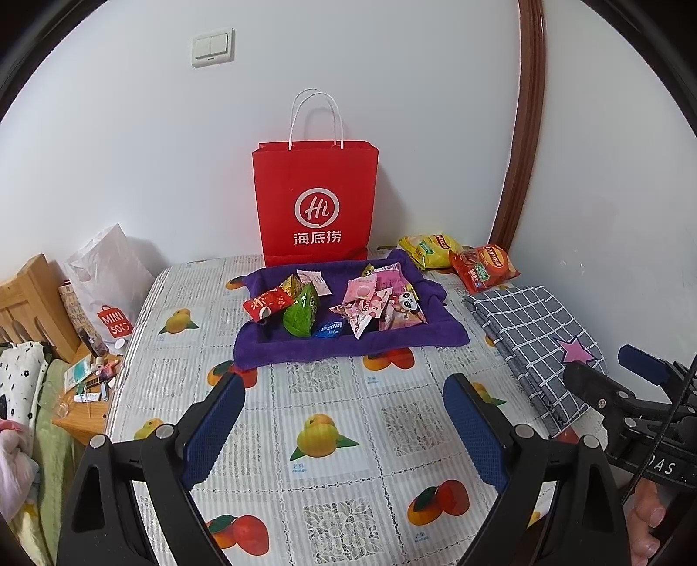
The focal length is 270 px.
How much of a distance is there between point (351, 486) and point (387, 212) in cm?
59.9

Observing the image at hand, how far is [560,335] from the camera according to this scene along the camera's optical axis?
1.419 ft

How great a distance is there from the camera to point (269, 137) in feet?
1.553

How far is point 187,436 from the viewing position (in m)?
0.065

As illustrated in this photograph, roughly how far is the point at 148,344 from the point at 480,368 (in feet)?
1.947

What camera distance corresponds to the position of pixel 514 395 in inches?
14.08

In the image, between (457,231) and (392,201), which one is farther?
(457,231)

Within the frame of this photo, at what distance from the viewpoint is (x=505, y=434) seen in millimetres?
65

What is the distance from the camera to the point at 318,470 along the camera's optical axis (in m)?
0.274

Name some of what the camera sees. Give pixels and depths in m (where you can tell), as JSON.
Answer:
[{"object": "red paper bag", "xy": [316, 204], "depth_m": 0.475}, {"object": "white Miniso bag", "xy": [109, 282]}, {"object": "purple towel", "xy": [410, 337], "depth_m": 0.422}, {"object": "yellow chip bag", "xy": [424, 250], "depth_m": 0.592}, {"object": "pink star", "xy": [577, 352]}, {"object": "orange chip bag", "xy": [485, 267], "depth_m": 0.561}]

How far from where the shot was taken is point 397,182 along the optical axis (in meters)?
0.603

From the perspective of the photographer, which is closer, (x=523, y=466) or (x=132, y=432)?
(x=523, y=466)

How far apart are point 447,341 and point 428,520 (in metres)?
0.289

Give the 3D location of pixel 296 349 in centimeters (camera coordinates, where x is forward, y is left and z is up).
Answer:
(38.5, 6.9, -7.0)

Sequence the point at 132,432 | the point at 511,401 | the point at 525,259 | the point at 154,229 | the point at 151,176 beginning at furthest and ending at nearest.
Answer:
the point at 525,259 > the point at 154,229 > the point at 151,176 > the point at 511,401 > the point at 132,432

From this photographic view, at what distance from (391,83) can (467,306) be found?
519mm

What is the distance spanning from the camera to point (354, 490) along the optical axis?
0.845ft

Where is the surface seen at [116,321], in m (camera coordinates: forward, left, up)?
(0.477, 0.556, -0.048)
